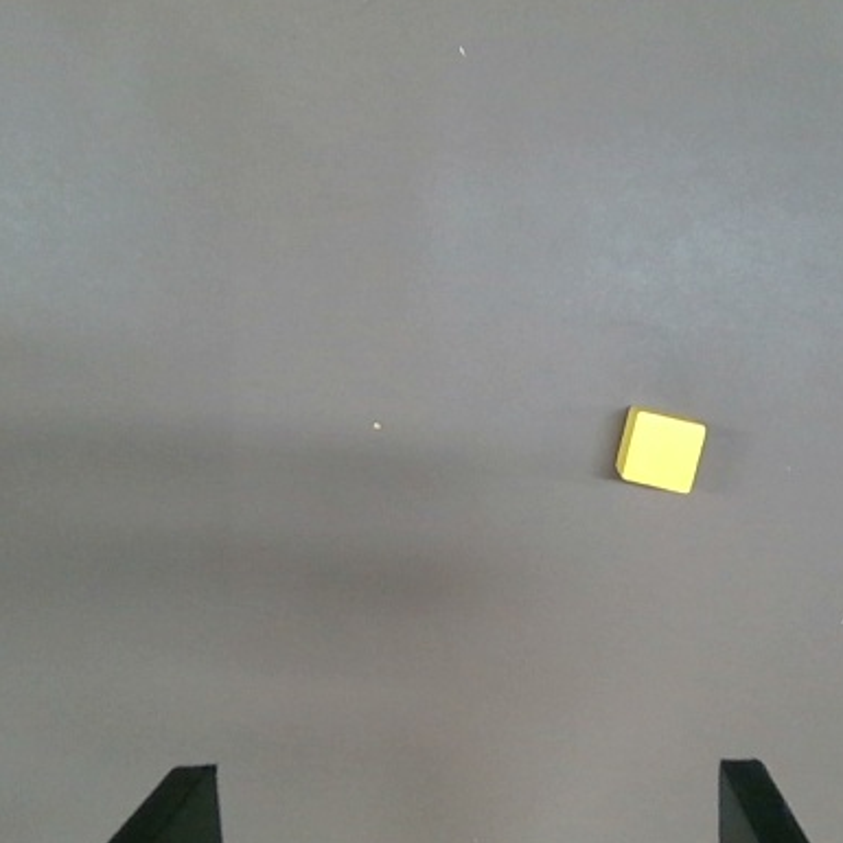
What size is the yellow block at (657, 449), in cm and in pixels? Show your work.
Real size ≈ 5.5 cm
Opposite edges: (623, 441), (699, 460)
Size in the image = √((699 - 623)² + (460 - 441)²) = 78 px
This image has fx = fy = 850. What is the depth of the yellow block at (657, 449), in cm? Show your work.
Depth = focal length × real size / size in the image = 850 × 5.5 / 78 = 59.9 cm
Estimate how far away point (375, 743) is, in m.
0.682
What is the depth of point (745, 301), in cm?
62.0
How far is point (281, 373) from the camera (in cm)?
63.5
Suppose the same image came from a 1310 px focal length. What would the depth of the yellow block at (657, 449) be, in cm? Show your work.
Depth = focal length × real size / size in the image = 1310 × 5.5 / 78 = 92.4 cm
